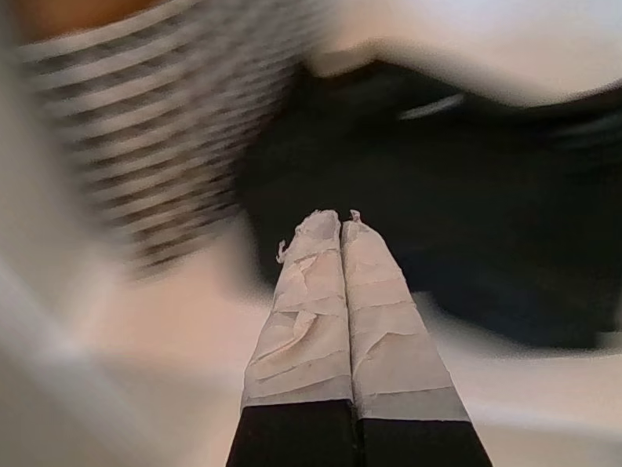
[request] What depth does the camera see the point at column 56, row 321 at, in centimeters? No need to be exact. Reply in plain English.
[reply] The point at column 56, row 321 is at a depth of 36 centimeters.
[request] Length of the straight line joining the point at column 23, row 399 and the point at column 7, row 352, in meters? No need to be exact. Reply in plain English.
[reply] The real-world distance between the point at column 23, row 399 and the point at column 7, row 352 is approximately 0.04 meters.
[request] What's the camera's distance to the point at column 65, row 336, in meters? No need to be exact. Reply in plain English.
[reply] The z-distance from the camera to the point at column 65, row 336 is 0.37 meters.
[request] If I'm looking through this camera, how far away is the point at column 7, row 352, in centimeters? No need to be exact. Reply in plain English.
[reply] The estimated depth of the point at column 7, row 352 from the camera is 33 centimeters.
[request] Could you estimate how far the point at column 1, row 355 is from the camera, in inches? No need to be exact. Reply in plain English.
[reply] In this image, the depth of the point at column 1, row 355 is roughly 13 inches.
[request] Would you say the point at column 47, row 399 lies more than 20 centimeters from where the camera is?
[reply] yes
